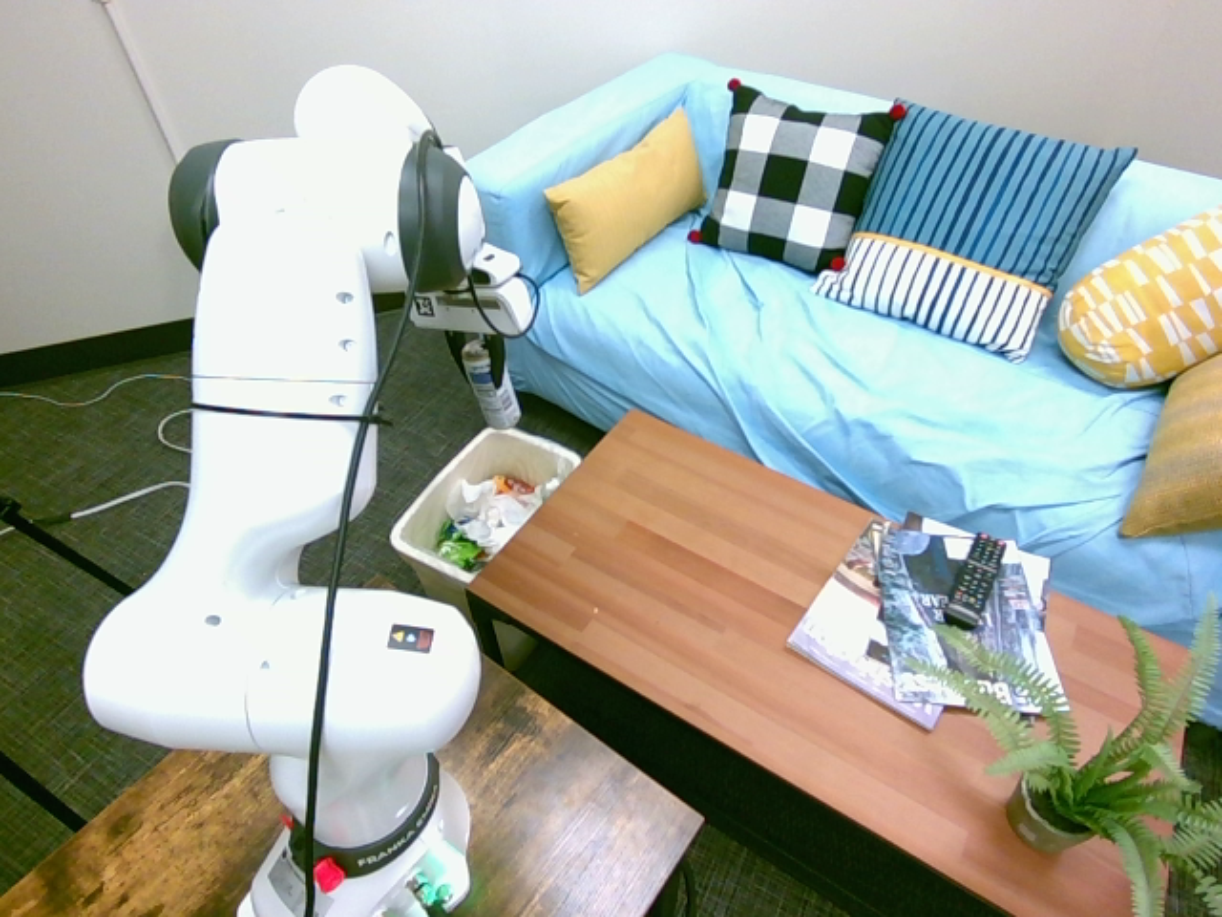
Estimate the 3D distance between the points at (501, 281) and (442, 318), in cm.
13.5
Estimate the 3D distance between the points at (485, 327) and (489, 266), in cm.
9.7
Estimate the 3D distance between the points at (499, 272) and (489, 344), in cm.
12.7
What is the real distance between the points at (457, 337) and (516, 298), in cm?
13.6
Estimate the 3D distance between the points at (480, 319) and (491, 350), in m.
0.053
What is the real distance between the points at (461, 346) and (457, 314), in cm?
6.1
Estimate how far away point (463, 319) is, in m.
1.096
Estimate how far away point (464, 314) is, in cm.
108.8
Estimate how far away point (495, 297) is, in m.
1.046
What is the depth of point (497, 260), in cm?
103.4
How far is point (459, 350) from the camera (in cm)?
114.4
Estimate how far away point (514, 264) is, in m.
1.045
